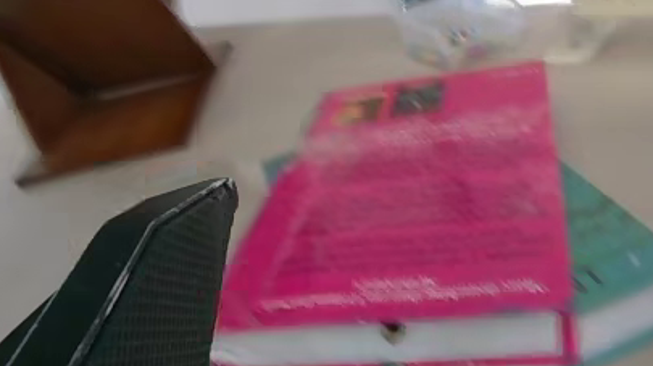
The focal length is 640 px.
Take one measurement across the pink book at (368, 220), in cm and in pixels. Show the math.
Real size: about 15.2 cm
Endpoints: (251, 225), (562, 213)
Apparent size = sqrt((562 - 251)^2 + (225 - 213)^2) = 311 px
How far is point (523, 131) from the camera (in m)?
0.34
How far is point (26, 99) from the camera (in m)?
0.63
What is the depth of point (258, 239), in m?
0.31
